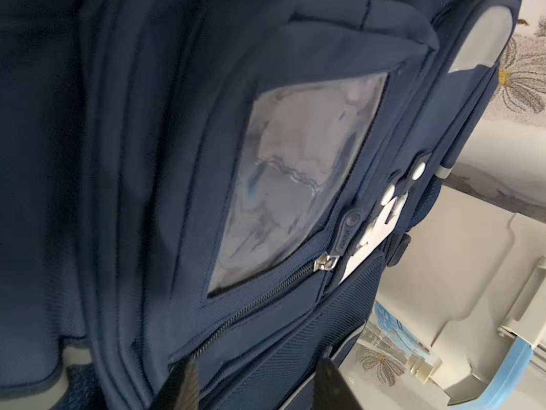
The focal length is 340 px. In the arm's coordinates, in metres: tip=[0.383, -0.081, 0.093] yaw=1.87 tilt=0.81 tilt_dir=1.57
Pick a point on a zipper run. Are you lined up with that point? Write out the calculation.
Zipper run: at (325, 263)
Going straight down, the gripper lands at: (174, 297)
Offset right in the image ~ 0.090 m
Offset up in the image ~ -0.058 m, after correcting for the viewing angle (in raw pixels, the point is above the landing spot)
Image right, in the arm's axes = (cos(yaw), sin(yaw)) = (cos(1.87), sin(1.87)) = (-0.295, 0.956)
Image up, in the arm's axes = (-sin(yaw), cos(yaw)) = (-0.956, -0.295)
Move = offset right * image right + offset up * image up = 0.090 * (-0.295, 0.956) + (-0.058) * (-0.956, -0.295) = (0.029, 0.103) m
Target = tip + move = (0.383, -0.081) + (0.029, 0.103) = (0.412, 0.022) m
Length of the move = sqrt(0.029**2 + 0.103**2) = 0.107 m
Lined up (within 0.02 m)? 0.107 >= 0.02, so no
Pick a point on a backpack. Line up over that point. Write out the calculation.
Backpack: at (229, 179)
Going straight down, the gripper lands at: (174, 297)
Offset right in the image ~ 0.024 m
Offset up in the image ~ 0.036 m
Image right, in the arm's axes = (cos(yaw), sin(yaw)) = (cos(1.87), sin(1.87)) = (-0.295, 0.956)
Image up, in the arm's axes = (-sin(yaw), cos(yaw)) = (-0.956, -0.295)
Move = offset right * image right + offset up * image up = 0.024 * (-0.295, 0.956) + 0.036 * (-0.956, -0.295) = (-0.041, 0.012) m
Target = tip + move = (0.383, -0.081) + (-0.041, 0.012) = (0.342, -0.069) m
Length of the move = sqrt((-0.041)**2 + 0.012**2) = 0.043 m
Lined up to begin with (within 0.02 m)? 0.043 >= 0.02, so no
